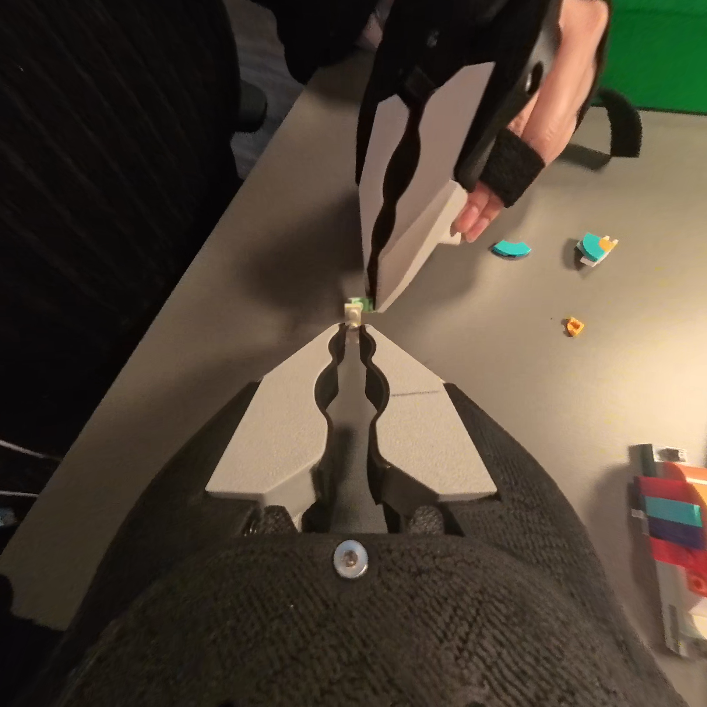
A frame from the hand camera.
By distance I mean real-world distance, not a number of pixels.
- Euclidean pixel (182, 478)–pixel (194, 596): 0.028 m
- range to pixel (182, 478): 0.068 m
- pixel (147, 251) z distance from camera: 0.170 m
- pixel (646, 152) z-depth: 0.205 m
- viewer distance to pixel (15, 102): 0.111 m
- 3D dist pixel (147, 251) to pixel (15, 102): 0.069 m
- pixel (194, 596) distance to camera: 0.046 m
